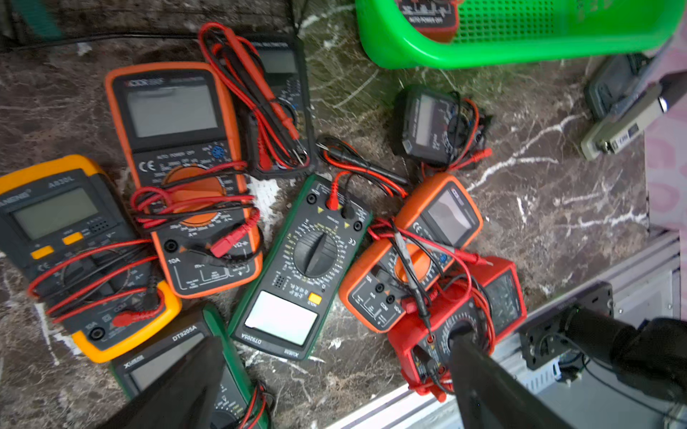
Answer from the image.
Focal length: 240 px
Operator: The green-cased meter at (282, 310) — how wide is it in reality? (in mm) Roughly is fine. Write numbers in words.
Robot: Seventy-seven millimetres
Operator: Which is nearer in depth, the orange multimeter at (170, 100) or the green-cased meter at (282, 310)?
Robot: The orange multimeter
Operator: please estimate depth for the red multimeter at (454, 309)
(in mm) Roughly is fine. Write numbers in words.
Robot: Two hundred sixty millimetres
